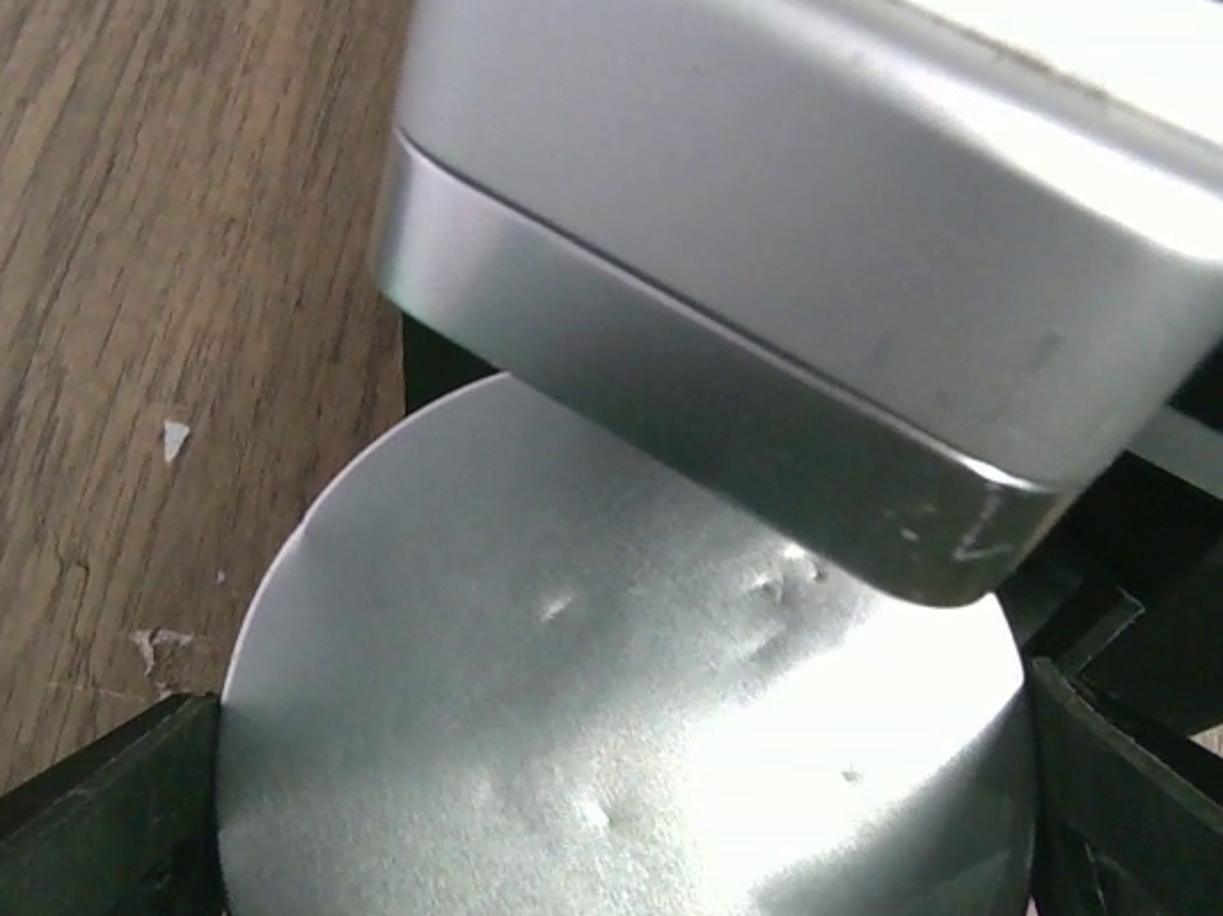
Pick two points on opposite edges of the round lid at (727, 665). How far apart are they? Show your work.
True span ≈ 7.8 cm
Edges: (232, 665), (1020, 665)
Span in the image = 1020 − 232 = 788 px
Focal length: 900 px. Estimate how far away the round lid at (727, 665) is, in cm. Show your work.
Distance = focal length × true span ÷ span in the image = 900 × 7.8 ÷ 788 = 8.9 cm
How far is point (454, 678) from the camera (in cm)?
8.8
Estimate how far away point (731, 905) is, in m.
0.081
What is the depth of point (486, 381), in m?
0.099
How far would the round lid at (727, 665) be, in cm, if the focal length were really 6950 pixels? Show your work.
Distance = focal length × true span ÷ span in the image = 6950 × 7.8 ÷ 788 = 68.8 cm
